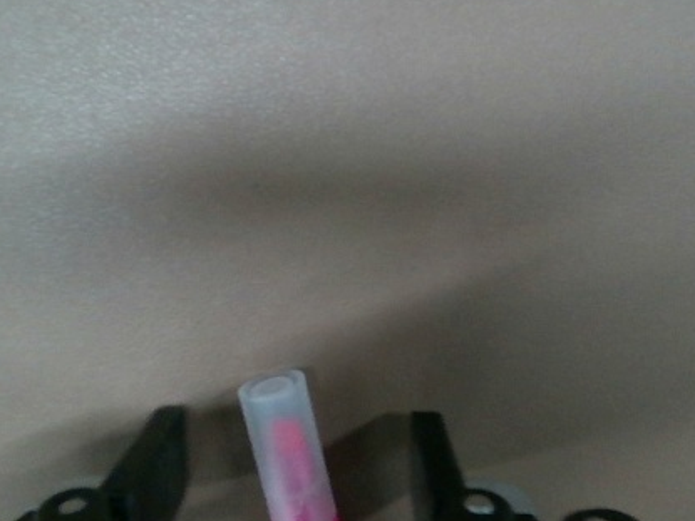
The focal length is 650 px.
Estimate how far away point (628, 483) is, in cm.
15.6
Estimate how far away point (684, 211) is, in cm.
14.6
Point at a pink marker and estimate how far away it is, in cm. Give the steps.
Location: (275, 402)
Edges: (265, 496), (329, 480)
Apparent size = √((329 − 265)² + (496 − 480)²) = 66 px
Actual size ≈ 1.4 cm
Distance = focal length × actual size ÷ apparent size = 650 × 1.4 ÷ 66 = 13.8 cm
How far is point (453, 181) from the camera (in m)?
0.141
